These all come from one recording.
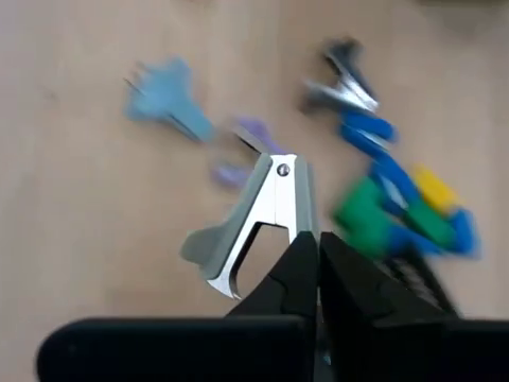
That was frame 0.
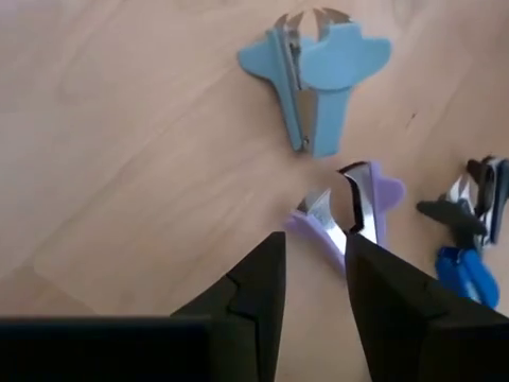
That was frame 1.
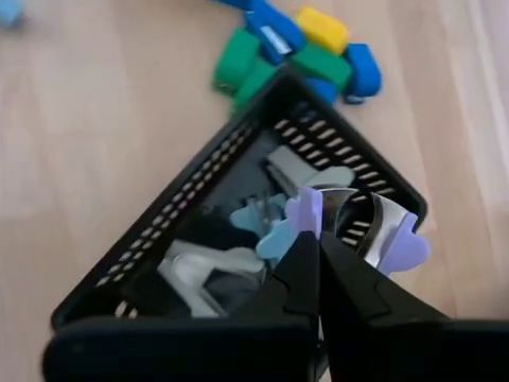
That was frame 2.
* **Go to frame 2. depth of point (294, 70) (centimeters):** 17.1
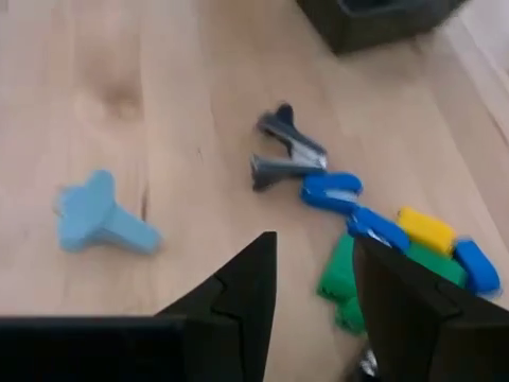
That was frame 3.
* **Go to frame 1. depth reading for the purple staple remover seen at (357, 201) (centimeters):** 14.3
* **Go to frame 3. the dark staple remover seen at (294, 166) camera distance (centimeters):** 21.9
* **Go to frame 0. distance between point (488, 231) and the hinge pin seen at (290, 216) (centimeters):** 22.8
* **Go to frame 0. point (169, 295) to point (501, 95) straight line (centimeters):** 31.2
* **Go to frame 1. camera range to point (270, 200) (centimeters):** 14.3
